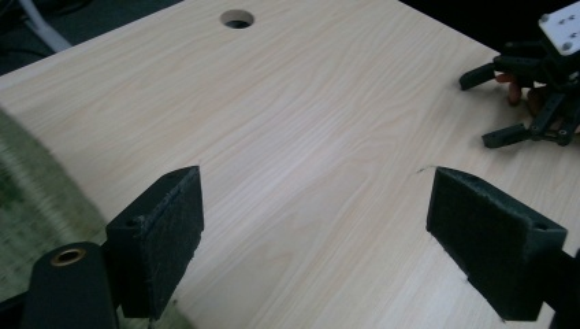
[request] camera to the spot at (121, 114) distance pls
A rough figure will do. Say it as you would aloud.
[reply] Twelve inches
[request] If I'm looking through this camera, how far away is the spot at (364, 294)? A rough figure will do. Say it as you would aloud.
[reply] Ten inches
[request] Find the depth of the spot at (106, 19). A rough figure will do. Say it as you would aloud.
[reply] Fifty-seven inches
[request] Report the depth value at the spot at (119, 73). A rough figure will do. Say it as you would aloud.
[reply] Fourteen inches
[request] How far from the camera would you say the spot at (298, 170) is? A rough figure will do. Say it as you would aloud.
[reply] Twelve inches
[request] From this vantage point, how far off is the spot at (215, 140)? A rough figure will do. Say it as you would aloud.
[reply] Twelve inches
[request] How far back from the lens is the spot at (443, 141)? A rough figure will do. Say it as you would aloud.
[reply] Fourteen inches
